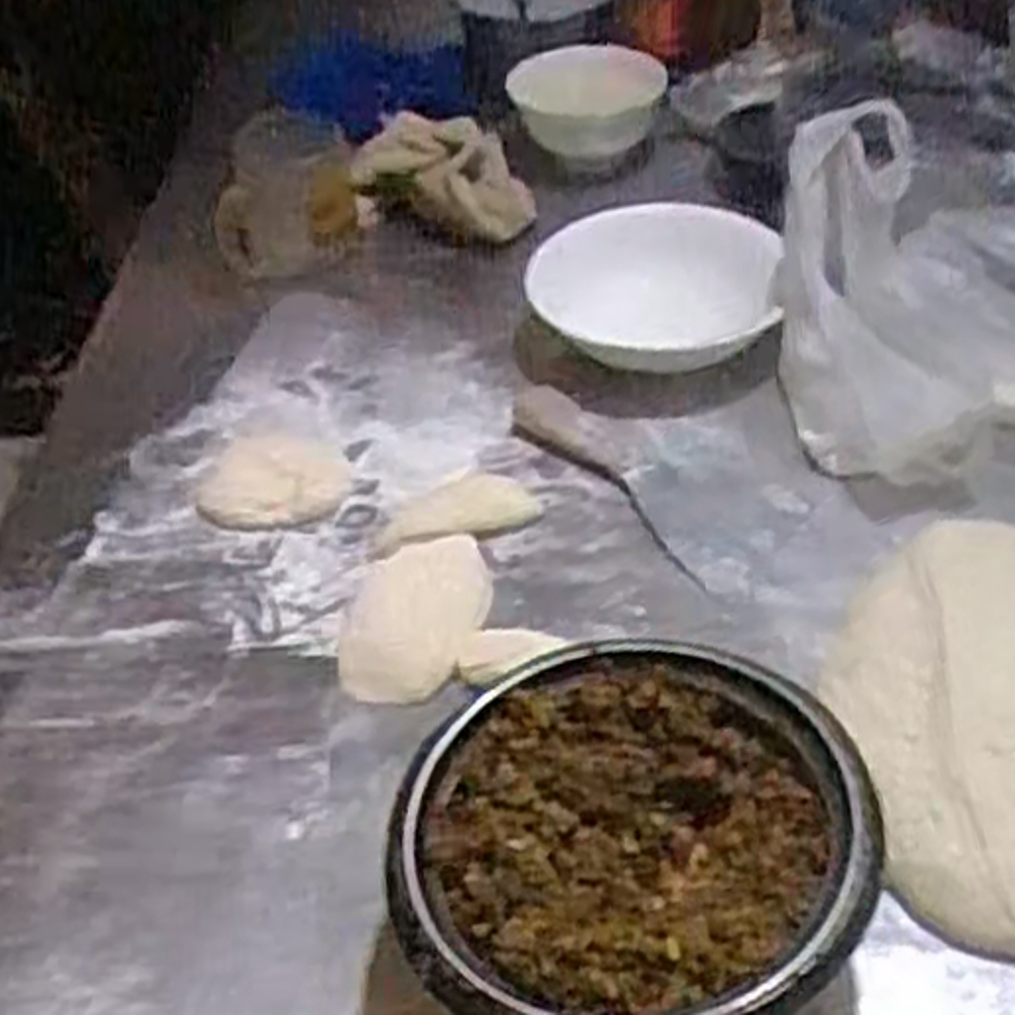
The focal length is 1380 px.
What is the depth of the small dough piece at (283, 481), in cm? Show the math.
Opposite edges: (197, 484), (352, 483)
Real size ≈ 9.8 cm
Size in pixels = √((352 - 197)² + (484 - 483)²) = 155 px
Depth = focal length · real size / size in pixels = 1380 · 9.8 / 155 = 87.3 cm
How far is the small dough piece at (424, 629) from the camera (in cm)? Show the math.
Opposite edges: (466, 534), (359, 701)
Real size ≈ 11.0 cm
Size in pixels = √((466 - 359)² + (701 - 534)²) = 198 px
Depth = focal length · real size / size in pixels = 1380 · 11.0 / 198 = 76.7 cm
